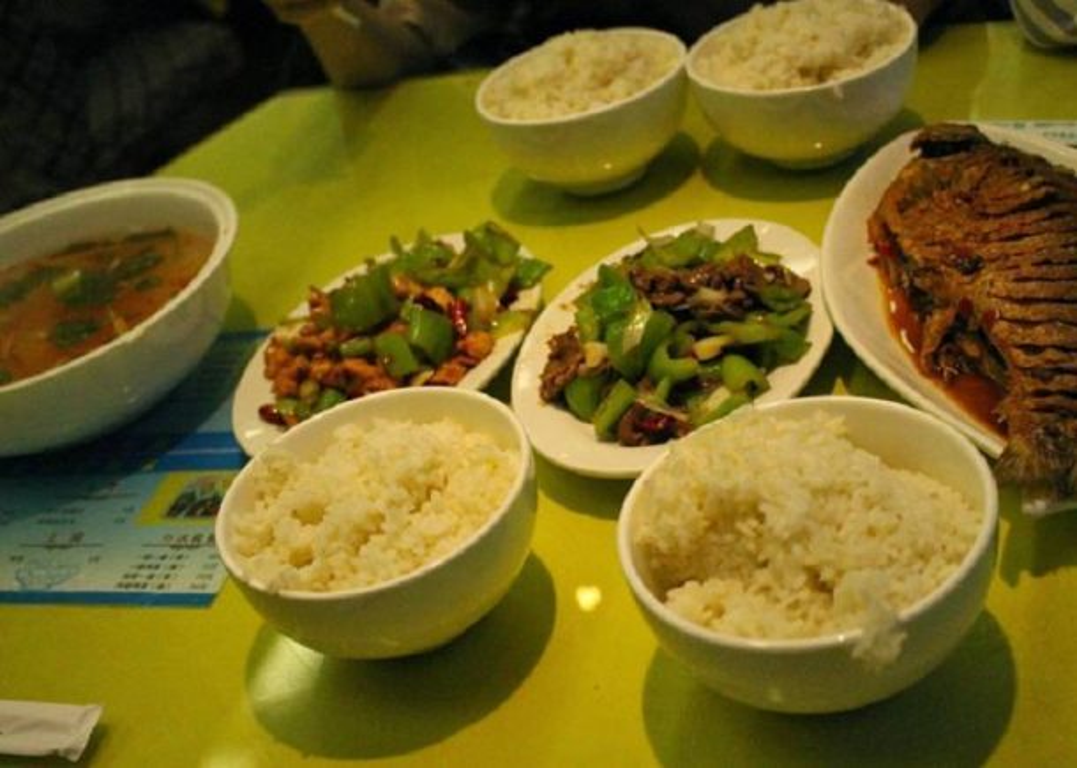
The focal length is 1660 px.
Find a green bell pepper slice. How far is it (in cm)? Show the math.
Position in the image: (364, 301)
Opposite edges: (332, 320), (391, 283)
Apparent size = sqrt((391 - 332)^2 + (320 - 283)^2) = 70 px
Real size ≈ 3.2 cm
Depth = focal length * real size / apparent size = 1660 * 3.2 / 70 = 75.9 cm
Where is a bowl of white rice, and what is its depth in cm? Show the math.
Position in the image: (813, 551)
Opposite edges: (625, 576), (996, 523)
Apparent size = sqrt((996 - 625)^2 + (576 - 523)^2) = 375 px
Real size ≈ 11.9 cm
Depth = focal length * real size / apparent size = 1660 * 11.9 / 375 = 52.7 cm
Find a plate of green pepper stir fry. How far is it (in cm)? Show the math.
Position in the image: (671, 343)
Opposite edges: (523, 421), (816, 262)
Apparent size = sqrt((816 - 523)^2 + (421 - 262)^2) = 333 px
Real size ≈ 13.9 cm
Depth = focal length * real size / apparent size = 1660 * 13.9 / 333 = 69.3 cm
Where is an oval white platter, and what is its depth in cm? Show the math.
Position in the image: (867, 290)
Opposite edges: (892, 385), (903, 135)
Apparent size = sqrt((903 - 892)^2 + (385 - 135)^2) = 250 px
Real size ≈ 10.6 cm
Depth = focal length * real size / apparent size = 1660 * 10.6 / 250 = 70.4 cm
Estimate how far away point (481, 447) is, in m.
0.62
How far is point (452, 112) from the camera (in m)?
1.04
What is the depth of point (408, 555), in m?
0.58
